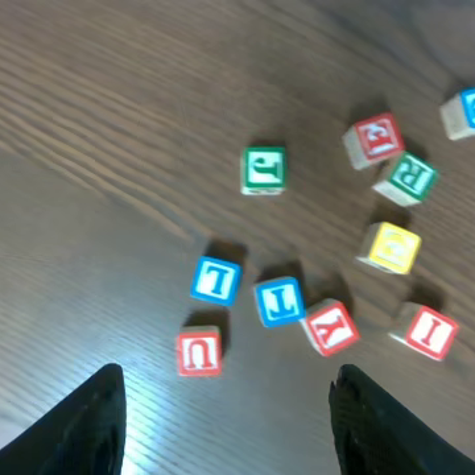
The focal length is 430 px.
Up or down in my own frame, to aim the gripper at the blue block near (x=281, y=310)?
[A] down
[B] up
[A]
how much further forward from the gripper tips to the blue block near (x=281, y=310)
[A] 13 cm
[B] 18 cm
[B]
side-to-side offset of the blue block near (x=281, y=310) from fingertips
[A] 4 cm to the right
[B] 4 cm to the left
[A]
